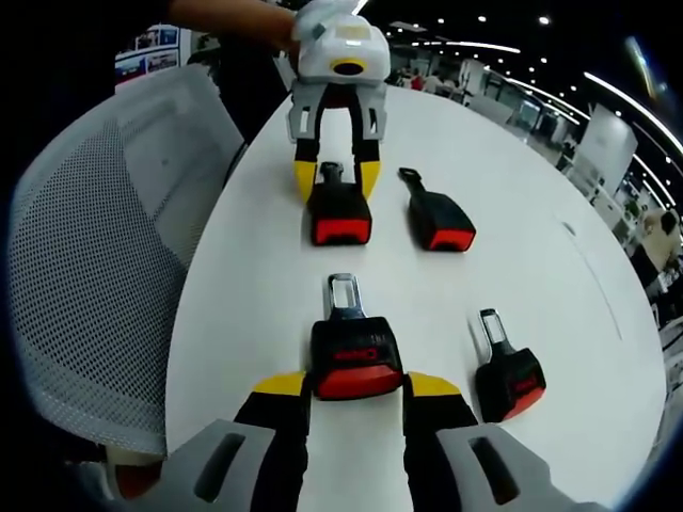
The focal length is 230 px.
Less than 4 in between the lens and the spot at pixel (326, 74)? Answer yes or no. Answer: no
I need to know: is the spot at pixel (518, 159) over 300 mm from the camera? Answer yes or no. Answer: yes
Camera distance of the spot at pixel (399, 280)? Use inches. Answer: about 7.2 in
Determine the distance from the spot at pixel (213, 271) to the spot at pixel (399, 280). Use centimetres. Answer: about 15.9 cm
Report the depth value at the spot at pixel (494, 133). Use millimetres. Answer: about 689 mm
